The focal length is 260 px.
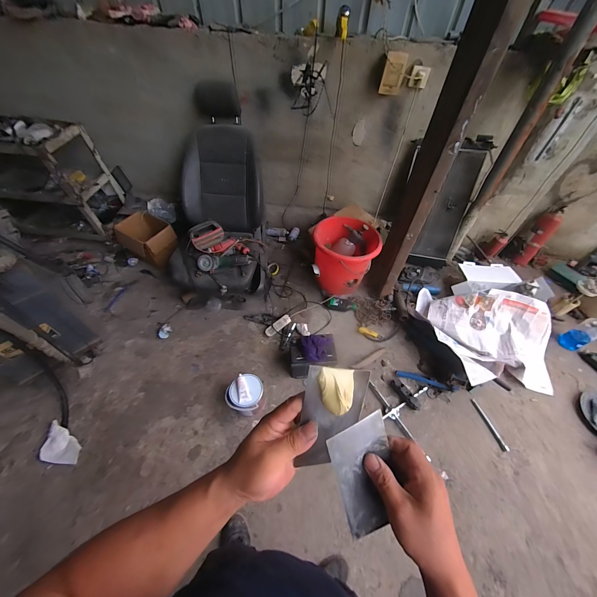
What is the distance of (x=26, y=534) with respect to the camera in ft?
3.442

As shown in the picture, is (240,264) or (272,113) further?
(272,113)

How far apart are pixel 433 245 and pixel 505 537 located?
5.240 feet

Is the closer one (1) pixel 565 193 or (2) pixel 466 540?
(2) pixel 466 540

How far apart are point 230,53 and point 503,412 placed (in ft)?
7.999

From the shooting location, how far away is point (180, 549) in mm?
272

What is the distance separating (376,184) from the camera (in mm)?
1894

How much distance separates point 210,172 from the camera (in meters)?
1.668

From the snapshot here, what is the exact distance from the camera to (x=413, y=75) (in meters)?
1.400

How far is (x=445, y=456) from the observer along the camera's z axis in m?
1.274

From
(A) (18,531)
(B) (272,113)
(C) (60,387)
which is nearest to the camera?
(A) (18,531)

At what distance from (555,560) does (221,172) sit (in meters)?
2.446

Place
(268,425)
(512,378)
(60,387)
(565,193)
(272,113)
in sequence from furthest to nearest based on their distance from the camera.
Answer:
(565,193) > (272,113) > (512,378) > (60,387) > (268,425)

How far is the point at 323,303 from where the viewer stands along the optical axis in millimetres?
1745

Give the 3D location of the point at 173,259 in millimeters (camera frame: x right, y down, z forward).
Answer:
(-766, -240, 1628)

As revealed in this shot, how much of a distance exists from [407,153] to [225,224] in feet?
4.067

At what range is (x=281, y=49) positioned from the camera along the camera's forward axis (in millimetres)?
1413

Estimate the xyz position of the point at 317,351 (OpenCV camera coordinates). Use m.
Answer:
(0.097, 0.264, 1.321)

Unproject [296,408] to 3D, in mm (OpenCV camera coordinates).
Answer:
(-3, 118, 284)

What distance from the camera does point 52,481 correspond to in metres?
1.168

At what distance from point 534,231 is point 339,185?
1.539 meters

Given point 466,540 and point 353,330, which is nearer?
point 466,540

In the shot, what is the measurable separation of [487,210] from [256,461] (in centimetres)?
230.1
